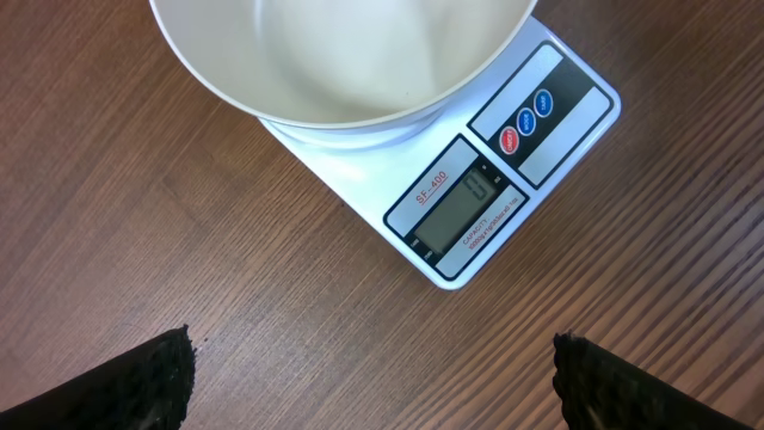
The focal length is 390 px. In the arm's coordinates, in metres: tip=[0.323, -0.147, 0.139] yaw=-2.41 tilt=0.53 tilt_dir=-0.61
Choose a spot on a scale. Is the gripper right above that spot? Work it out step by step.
Scale: at (447, 189)
Going straight down, the gripper lands at: (413, 284)
Gap right in the image ≈ 0.020 m
Gap up in the image ≈ 0.057 m
Image right, in the arm's axes = (cos(yaw), sin(yaw)) = (cos(-2.41), sin(-2.41)) = (-0.744, -0.668)
Image up, in the arm's axes = (-sin(yaw), cos(yaw)) = (0.668, -0.744)
Move = gap right * image right + gap up * image up = 0.020 * (-0.744, -0.668) + 0.057 * (0.668, -0.744) = (0.023, -0.056) m
Target = tip + move = (0.323, -0.147) + (0.023, -0.056) = (0.346, -0.203) m
Distance to move = sqrt(0.023^2 + (-0.056)^2) = 0.061 m
Lined up (within 0.02 m)? 0.061 >= 0.02, so no
